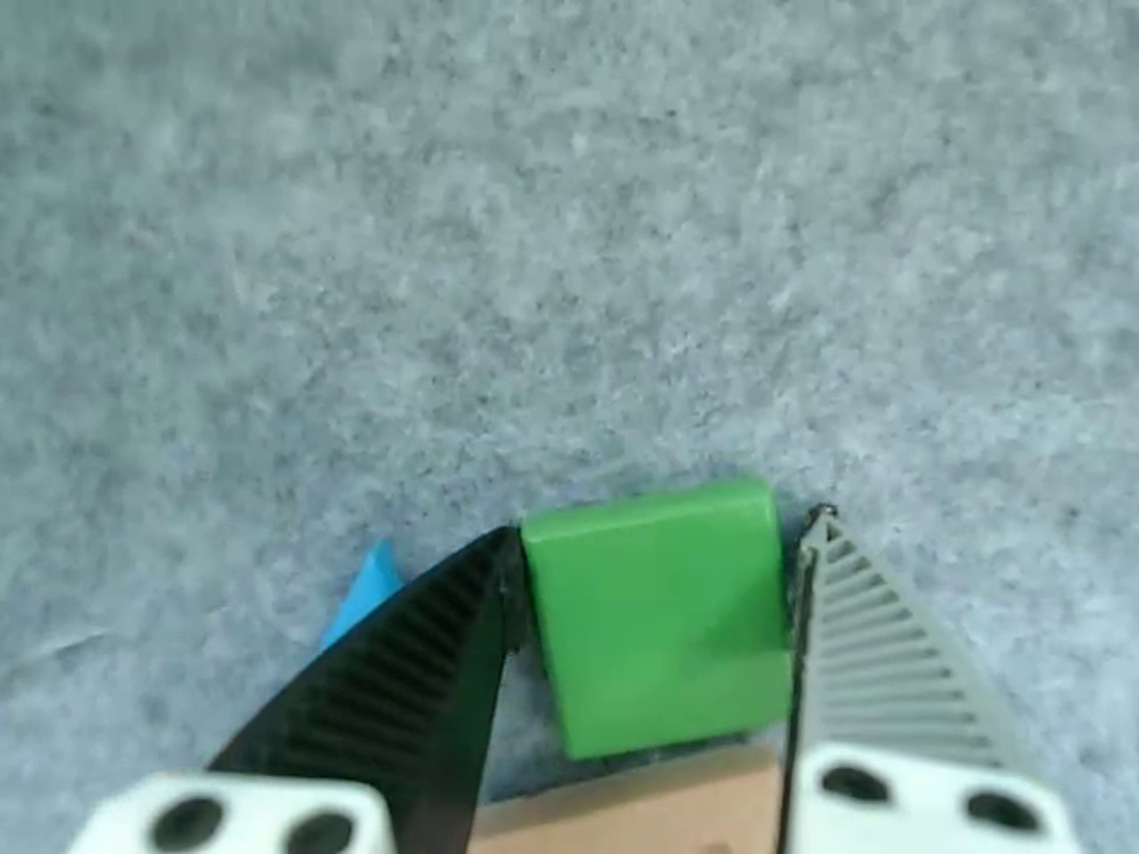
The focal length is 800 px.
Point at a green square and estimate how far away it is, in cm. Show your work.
Location: (659, 588)
Opposite edges: (644, 496), (686, 738)
Apparent span = √((686 - 644)² + (738 - 496)²) = 246 px
Physical span ≈ 3.6 cm
Depth = focal length · physical span / apparent span = 800 · 3.6 / 246 = 11.7 cm
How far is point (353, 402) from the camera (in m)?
0.117
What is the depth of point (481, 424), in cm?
11.8
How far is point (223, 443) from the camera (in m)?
0.118
